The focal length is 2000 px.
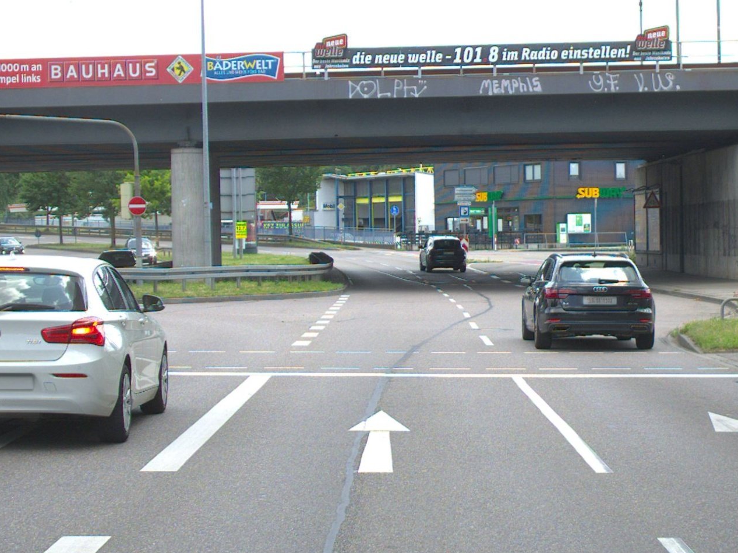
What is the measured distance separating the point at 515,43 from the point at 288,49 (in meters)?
7.68

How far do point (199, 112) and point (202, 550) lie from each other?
60.7 metres

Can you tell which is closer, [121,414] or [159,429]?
[121,414]

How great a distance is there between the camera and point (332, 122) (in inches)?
2734

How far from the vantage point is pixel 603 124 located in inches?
2684

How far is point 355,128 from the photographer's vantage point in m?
69.4

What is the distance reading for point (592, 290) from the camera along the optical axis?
1118 inches

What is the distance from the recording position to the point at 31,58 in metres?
68.7

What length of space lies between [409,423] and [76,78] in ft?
174

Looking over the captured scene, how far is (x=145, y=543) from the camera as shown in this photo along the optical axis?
10.2 m

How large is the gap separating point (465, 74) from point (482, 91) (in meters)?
0.84

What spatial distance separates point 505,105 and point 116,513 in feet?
190

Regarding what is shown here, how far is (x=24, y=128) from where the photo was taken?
71103mm

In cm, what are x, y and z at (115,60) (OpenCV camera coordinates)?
(-863, -731, 6825)

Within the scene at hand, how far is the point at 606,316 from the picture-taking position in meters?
28.3

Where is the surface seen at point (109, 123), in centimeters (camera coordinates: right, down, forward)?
(-913, -536, 7056)

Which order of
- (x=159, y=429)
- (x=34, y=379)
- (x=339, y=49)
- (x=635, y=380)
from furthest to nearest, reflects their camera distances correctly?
1. (x=339, y=49)
2. (x=635, y=380)
3. (x=159, y=429)
4. (x=34, y=379)

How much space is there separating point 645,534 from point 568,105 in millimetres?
58277

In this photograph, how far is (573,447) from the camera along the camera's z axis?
601 inches

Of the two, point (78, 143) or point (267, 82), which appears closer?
point (267, 82)

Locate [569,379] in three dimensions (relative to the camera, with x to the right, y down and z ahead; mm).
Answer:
(2320, 1185, 23049)

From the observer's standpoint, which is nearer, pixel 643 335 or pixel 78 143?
pixel 643 335

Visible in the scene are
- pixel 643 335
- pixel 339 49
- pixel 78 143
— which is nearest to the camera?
pixel 643 335
